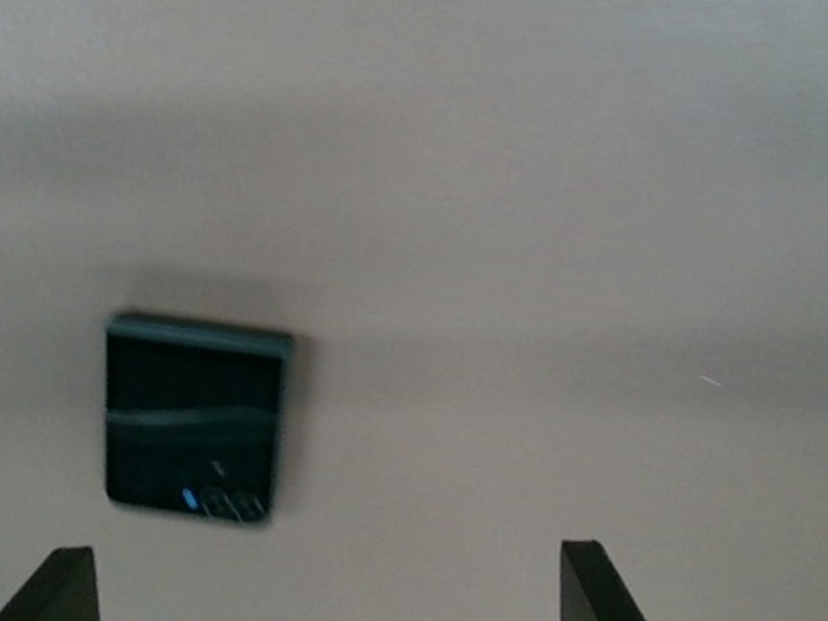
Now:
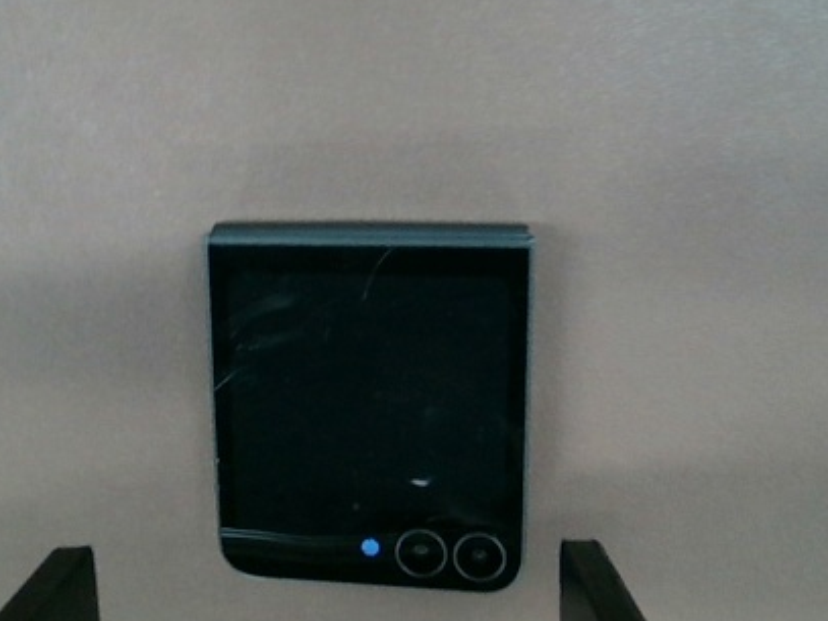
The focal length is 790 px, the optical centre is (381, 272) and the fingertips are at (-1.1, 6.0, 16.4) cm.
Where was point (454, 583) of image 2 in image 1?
[231, 517]
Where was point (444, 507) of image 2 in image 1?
[229, 479]
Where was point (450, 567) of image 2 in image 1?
[229, 508]
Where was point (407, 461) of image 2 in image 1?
[211, 455]
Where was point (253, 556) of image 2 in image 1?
[124, 498]
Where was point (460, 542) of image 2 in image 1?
[235, 496]
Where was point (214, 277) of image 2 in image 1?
[109, 351]
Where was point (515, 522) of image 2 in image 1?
[266, 487]
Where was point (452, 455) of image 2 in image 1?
[235, 454]
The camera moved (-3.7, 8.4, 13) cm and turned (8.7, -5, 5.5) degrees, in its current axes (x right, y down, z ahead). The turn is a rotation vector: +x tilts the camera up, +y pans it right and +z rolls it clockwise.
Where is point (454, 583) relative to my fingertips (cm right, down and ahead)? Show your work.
Same point in image 1: (231, 517)
Lens distortion: small
Without the rotation = (231, 517) rotated by (-8.7, 5, -5.5) degrees = (326, 663)
Shift in x = 326 − 454 = -128 px
Pixels from centre = 326 − 381 = -55 px
Depth = (focal length × move right − pixels from centre × move ahead) / shift = (790 × (-3.7) − (-55) × 13) / (-128) = (-2923 − (-715)) / (-128) = -2208 / (-128) = 17.2 cm
Right of the camera = (x − centre x) × depth / focal length = (454 − 381) × 17.2 / 790 = 1.6 cm
Down from the camera = (y − centre y) × depth / focal length = (583 − 272) × 17.2 / 790 = 6.8 cm
Offset = (right, down, depth) − fingertips = (1.6, 6.8, 17.2) − (-1.1, 6.0, 16.4) = (2.7, 0.8, 0.8) cm
Between the fingers? maybe
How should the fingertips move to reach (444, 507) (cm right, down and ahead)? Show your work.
Same point in image 1: (229, 479)
Lens distortion: small
Without the rotation = (229, 479) rotated by (-8.7, 5, -5.5) degrees = (320, 621)
Shift in x = 320 − 444 = -124 px
Pixels from centre = 320 − 381 = -61 px
Depth = (focal length × move right − pixels from centre × move ahead) / shift = (790 × (-3.7) − (-61) × 13) / (-124) = (-2923 − (-793)) / (-124) = -2130 / (-124) = 17.2 cm
Right of the camera = (x − centre x) × depth / focal length = (444 − 381) × 17.2 / 790 = 1.4 cm
Down from the camera = (y − centre y) × depth / focal length = (507 − 272) × 17.2 / 790 = 5.1 cm
Offset = (right, down, depth) − fingertips = (1.4, 5.1, 17.2) − (-1.1, 6.0, 16.4) = (2.5, -0.9, 0.8) cm
Between the fingers? maybe
